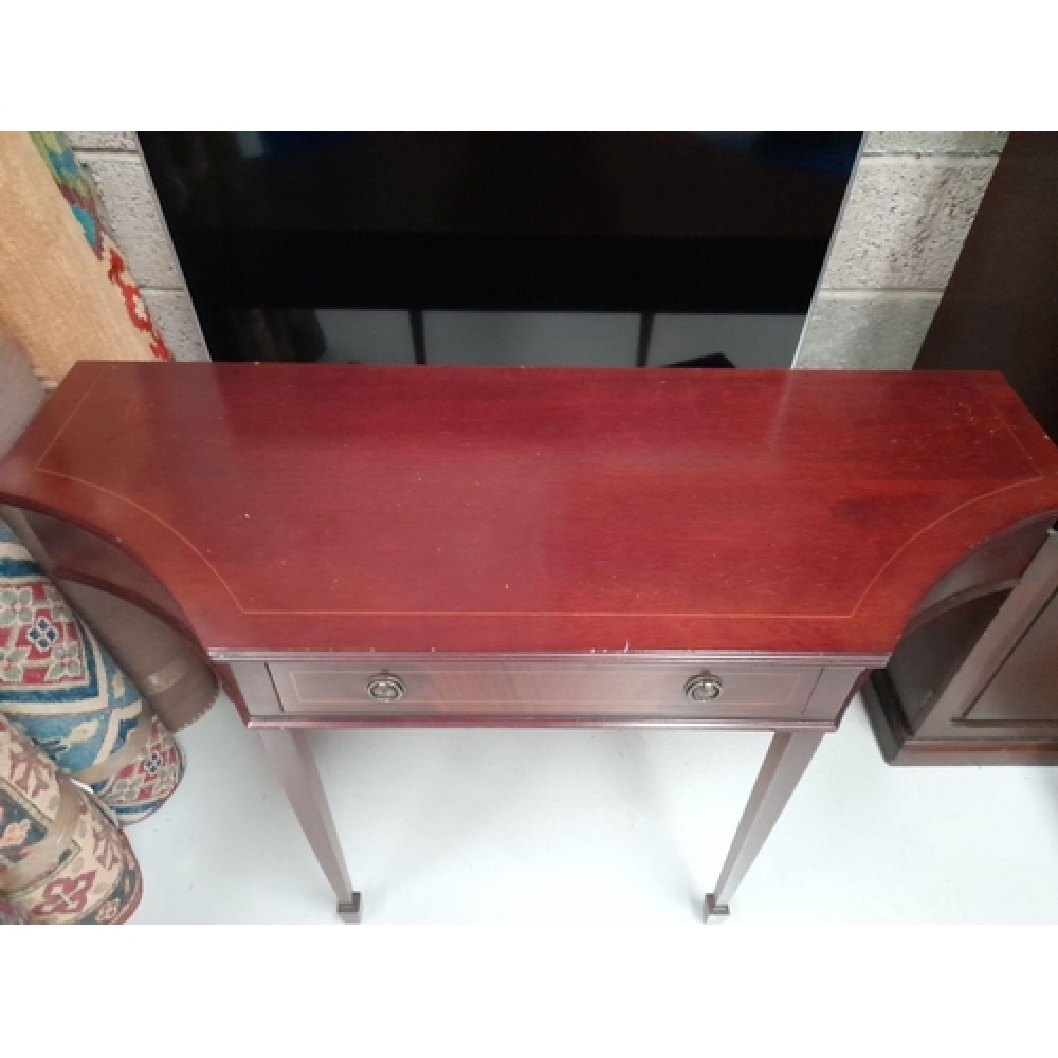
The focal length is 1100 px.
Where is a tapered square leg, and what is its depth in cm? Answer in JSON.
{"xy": [312, 811], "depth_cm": 139.9}
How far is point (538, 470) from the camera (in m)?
1.330
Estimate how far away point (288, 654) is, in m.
1.159
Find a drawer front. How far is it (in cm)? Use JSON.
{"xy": [544, 688], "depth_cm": 122.3}
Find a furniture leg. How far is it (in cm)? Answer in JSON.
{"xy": [762, 811], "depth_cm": 140.6}
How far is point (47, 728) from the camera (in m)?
1.514
